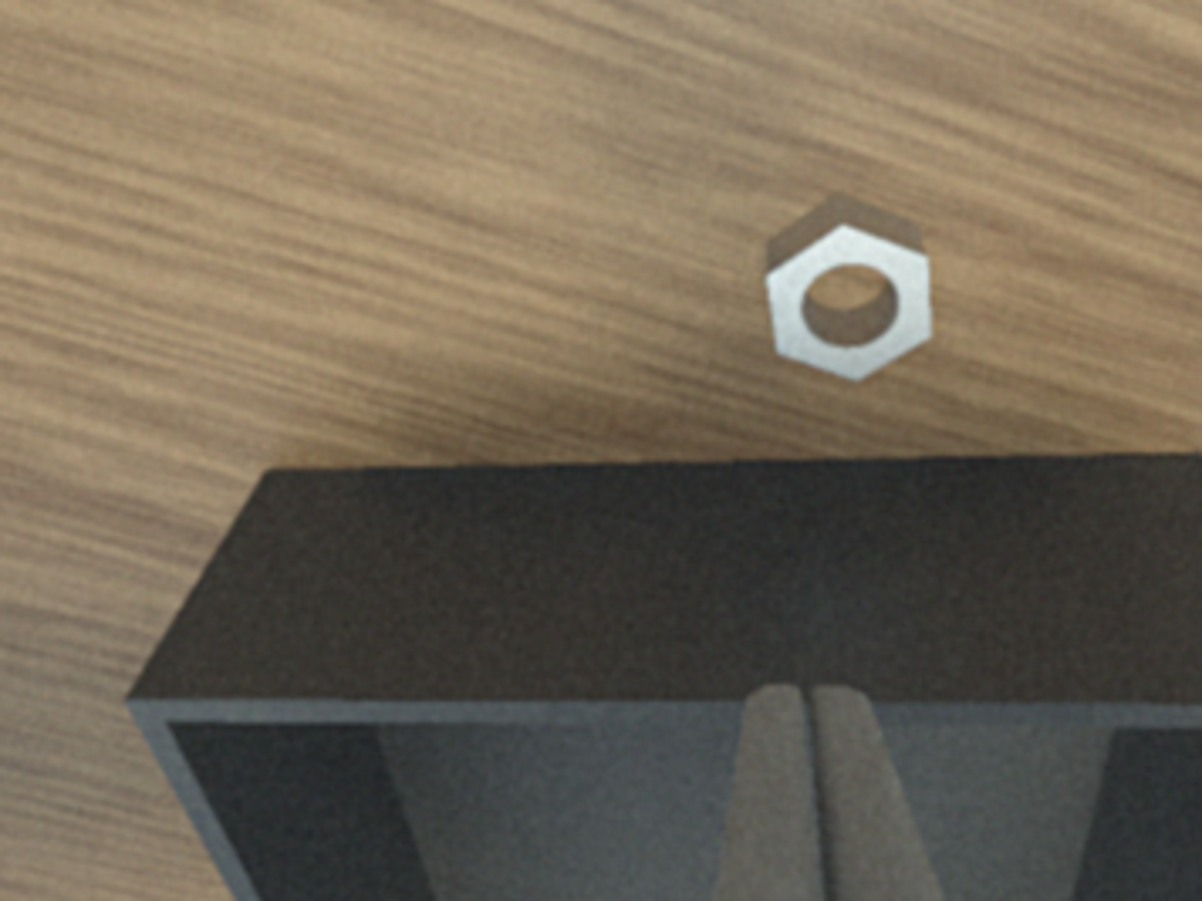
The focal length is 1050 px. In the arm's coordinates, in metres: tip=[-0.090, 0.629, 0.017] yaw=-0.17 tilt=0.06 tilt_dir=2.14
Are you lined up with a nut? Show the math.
Nut: at (869, 322)
Spot straight below the gripper: (785, 293)
Offset right in the picture ≈ 0.015 m
Offset up in the picture ≈ -0.010 m
Picture right, in the arm's axes = (cos(yaw), sin(yaw)) = (cos(-0.17), sin(-0.17)) = (0.986, -0.169)
Picture up, in the arm's axes = (-sin(yaw), cos(yaw)) = (0.169, 0.986)
Move = offset right × picture right + offset up × picture up = 0.015 × (0.986, -0.169) + (-0.010) × (0.169, 0.986) = (0.013, -0.012) m
Target = tip + move = (-0.090, 0.629) + (0.013, -0.012) = (-0.077, 0.617) m
Distance to move = √(0.013² + (-0.012)²) = 0.018 m
Lined up (within 0.02 m)? 0.018 < 0.02, so yes
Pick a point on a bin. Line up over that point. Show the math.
Bin: at (589, 852)
Spot straight below the gripper: (785, 293)
Offset right in the picture ≈ -0.045 m
Offset up in the picture ≈ -0.181 m
Picture right, in the arm's axes = (cos(yaw), sin(yaw)) = (cos(-0.17), sin(-0.17)) = (0.986, -0.169)
Picture up, in the arm's axes = (-sin(yaw), cos(yaw)) = (0.169, 0.986)
Move = offset right × picture right + offset up × picture up = -0.045 × (0.986, -0.169) + (-0.181) × (0.169, 0.986) = (-0.075, -0.171) m
Target = tip + move = (-0.090, 0.629) + (-0.075, -0.171) = (-0.165, 0.458) m
Distance to move = √((-0.075)² + (-0.171)²) = 0.187 m
Lined up before the move (within 0.02 m)? 0.187 ≥ 0.02, so no
